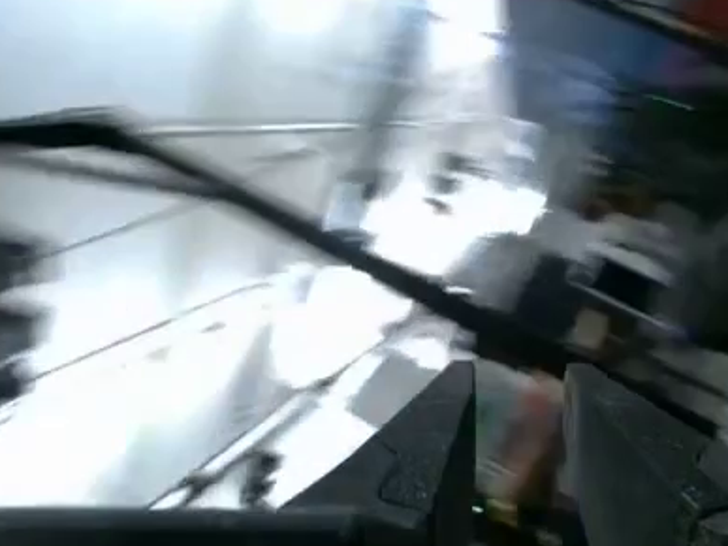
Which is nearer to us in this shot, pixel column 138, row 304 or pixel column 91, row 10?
Looks like pixel column 91, row 10.

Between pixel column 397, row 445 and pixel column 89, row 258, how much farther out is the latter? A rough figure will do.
Just about 1.6 m.

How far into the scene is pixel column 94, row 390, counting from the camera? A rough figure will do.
Around 1.9 m.

